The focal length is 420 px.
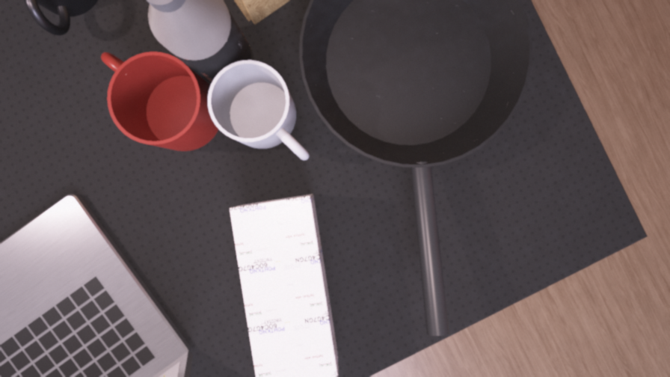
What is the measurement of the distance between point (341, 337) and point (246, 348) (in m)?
0.109

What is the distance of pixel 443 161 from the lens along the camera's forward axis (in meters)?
0.433

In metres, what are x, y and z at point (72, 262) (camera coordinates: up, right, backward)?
(-0.082, -0.289, -0.463)

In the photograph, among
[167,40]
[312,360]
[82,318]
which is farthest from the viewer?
[82,318]

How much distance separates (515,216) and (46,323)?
1.764 feet

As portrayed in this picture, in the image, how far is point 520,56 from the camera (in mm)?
440

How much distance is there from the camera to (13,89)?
47.2 centimetres

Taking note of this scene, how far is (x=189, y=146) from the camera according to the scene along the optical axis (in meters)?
0.450

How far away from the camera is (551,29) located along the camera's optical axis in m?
1.333

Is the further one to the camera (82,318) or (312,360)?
(82,318)

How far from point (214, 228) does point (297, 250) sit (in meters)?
0.124

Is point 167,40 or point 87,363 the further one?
point 87,363

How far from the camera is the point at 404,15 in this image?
471 mm

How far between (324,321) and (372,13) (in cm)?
33.6

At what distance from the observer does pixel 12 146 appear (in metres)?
0.473

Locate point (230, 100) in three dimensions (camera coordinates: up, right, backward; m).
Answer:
(0.097, -0.115, -0.462)

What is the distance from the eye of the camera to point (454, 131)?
47.3 cm
